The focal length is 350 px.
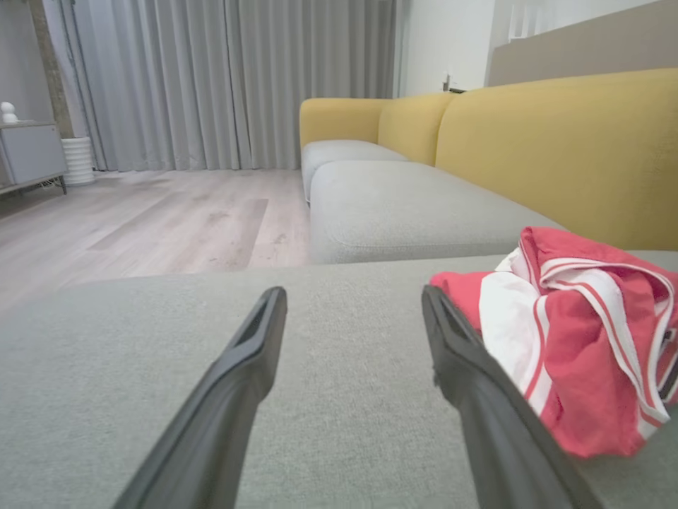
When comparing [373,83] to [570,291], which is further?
[373,83]

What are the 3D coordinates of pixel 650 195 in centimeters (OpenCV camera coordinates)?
(61.6, -11.8, 64.4)

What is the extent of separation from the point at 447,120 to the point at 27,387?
1636mm

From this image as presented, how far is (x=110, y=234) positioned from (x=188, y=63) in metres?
2.281

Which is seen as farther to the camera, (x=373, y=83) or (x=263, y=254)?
(x=373, y=83)

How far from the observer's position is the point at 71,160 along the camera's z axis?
105.99 inches

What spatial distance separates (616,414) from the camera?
172mm

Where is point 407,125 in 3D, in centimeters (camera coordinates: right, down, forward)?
(40.3, -75.5, 203.0)

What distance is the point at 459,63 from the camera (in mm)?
2041

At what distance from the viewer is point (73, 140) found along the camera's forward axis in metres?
2.673

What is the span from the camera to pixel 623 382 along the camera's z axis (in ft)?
0.596

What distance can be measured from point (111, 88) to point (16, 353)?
3.852 m

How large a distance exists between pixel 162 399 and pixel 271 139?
359.7 cm

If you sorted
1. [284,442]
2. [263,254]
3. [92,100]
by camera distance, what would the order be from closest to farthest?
[284,442]
[263,254]
[92,100]

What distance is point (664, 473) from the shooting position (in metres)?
0.178

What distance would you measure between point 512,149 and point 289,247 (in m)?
0.952

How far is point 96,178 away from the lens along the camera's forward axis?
10.322ft

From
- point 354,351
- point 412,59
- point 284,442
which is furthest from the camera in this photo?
point 412,59

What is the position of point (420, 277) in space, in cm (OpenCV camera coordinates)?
(9.8, 2.8, 41.0)

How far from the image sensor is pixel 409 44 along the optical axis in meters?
2.913

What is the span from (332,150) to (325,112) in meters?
0.809

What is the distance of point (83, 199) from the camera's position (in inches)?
93.73

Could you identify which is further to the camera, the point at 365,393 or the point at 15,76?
the point at 15,76
